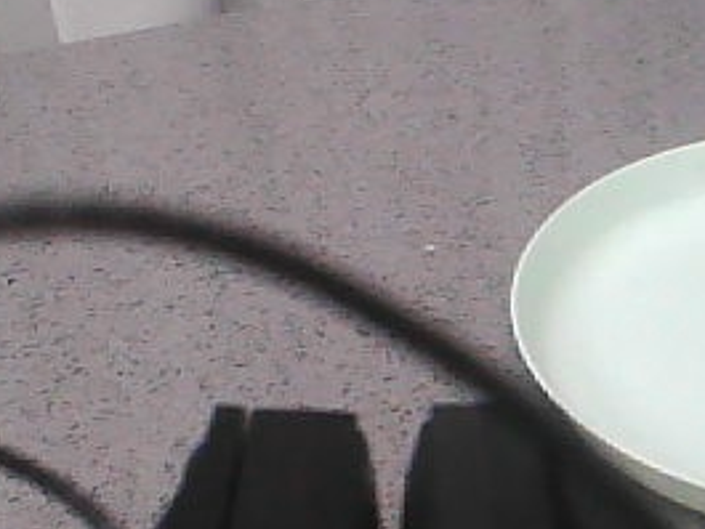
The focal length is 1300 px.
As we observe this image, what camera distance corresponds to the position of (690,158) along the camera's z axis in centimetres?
44.8

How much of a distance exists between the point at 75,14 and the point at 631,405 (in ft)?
1.355

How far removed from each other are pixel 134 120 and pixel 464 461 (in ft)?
1.635

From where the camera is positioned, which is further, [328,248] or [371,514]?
[328,248]

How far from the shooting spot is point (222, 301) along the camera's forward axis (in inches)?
17.92

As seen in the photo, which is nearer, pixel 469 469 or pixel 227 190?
pixel 469 469

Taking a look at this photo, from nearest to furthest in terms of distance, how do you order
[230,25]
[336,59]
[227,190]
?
[227,190]
[336,59]
[230,25]

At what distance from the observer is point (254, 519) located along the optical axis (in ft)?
0.319

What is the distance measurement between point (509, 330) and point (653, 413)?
0.063m

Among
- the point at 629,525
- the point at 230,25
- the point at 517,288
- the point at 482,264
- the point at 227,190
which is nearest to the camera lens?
the point at 629,525

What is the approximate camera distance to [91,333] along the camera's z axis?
1.479 feet

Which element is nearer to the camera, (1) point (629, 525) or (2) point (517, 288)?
(1) point (629, 525)

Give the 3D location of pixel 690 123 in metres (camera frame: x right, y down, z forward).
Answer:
(0.133, -0.055, 0.508)

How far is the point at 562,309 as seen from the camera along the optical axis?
40.4 cm

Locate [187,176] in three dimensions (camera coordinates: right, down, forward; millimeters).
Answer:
(-68, -36, 536)

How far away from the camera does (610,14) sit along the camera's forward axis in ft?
1.988

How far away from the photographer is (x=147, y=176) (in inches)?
21.31

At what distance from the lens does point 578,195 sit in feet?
1.423

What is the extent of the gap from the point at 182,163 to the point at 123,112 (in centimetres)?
6.7

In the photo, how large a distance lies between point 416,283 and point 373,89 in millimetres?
157

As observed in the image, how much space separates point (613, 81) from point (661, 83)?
0.068ft

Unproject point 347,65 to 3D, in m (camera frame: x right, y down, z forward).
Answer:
(-0.003, -0.093, 0.603)

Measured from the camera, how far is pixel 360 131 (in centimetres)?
54.5
